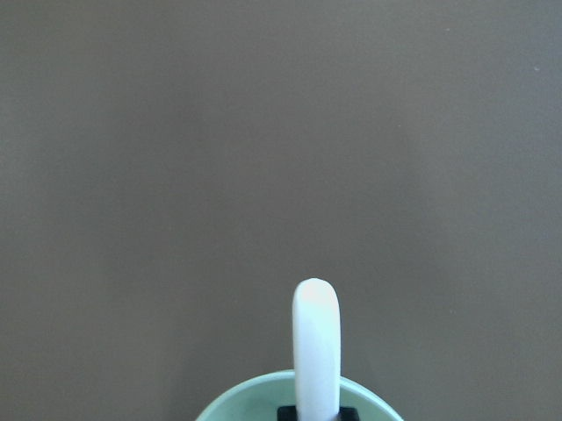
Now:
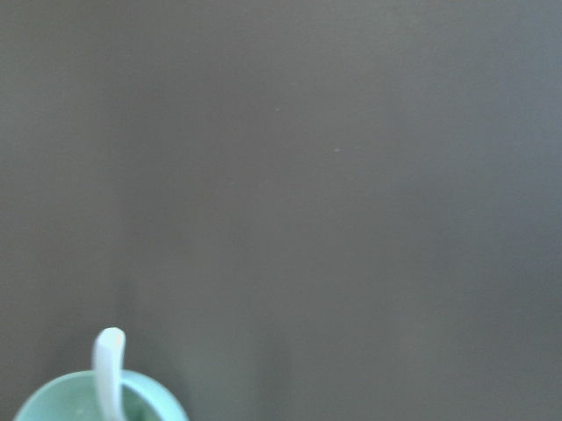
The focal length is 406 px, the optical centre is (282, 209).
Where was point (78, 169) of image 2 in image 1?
[196, 132]
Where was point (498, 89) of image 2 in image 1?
out of view
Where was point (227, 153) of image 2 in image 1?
[391, 89]
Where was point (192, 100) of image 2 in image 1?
[336, 31]
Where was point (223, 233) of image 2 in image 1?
[398, 188]
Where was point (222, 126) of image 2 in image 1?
[380, 58]
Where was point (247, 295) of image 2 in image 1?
[441, 262]
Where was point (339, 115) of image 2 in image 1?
[536, 26]
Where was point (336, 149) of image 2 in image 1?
[539, 67]
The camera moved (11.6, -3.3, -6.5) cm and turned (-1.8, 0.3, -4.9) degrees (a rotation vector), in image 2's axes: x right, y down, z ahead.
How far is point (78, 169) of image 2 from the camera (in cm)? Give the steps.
Match in image 1: (196, 132)
Lens distortion: small
Without the rotation = (196, 132) rotated by (1.8, -0.3, 4.9) degrees = (201, 111)
Parallax in x = 201 - 78 = 123 px
Pixels from centre = 201 - 282 = -81 px
Depth = (focal length * move right - pixels from centre * move ahead) / parallax = (406 * 11.6 - (-81) * (-6.5)) / 123 = (4709.6 - 526.5) / 123 = 4183.1 / 123 = 34.0 cm
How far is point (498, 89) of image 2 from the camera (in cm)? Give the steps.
Match in image 1: out of view, so can't triangulate
Depth by eye ~ 28.1 cm
